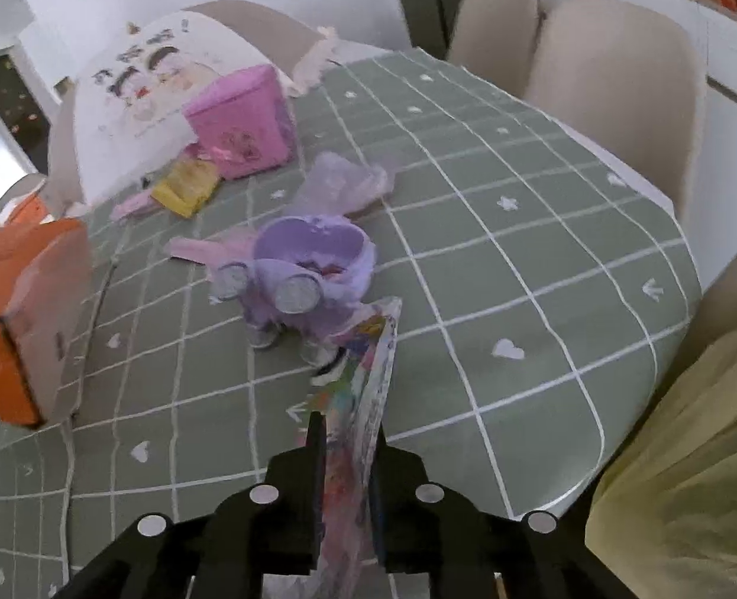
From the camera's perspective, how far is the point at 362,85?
1.412ft

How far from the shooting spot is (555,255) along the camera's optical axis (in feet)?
0.610

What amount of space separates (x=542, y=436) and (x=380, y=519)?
91mm

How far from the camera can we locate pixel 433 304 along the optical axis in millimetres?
183

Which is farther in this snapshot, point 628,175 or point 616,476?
point 628,175

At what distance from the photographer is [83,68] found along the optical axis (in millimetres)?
378

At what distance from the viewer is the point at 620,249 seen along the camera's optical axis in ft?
0.585

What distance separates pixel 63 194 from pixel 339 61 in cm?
59.2

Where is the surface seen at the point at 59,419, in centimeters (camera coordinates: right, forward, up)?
(-22.9, 18.8, -8.4)

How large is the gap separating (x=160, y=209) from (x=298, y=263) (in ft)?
0.765

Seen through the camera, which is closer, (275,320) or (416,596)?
(416,596)

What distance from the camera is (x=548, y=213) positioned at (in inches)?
8.19

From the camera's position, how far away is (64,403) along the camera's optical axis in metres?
0.198

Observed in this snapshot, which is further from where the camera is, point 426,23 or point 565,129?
point 426,23

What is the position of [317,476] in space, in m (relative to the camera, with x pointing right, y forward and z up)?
(-0.012, 0.083, -0.044)

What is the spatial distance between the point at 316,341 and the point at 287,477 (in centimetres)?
9.7

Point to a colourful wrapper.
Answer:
(359, 409)

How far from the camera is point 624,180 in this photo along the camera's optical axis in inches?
8.54
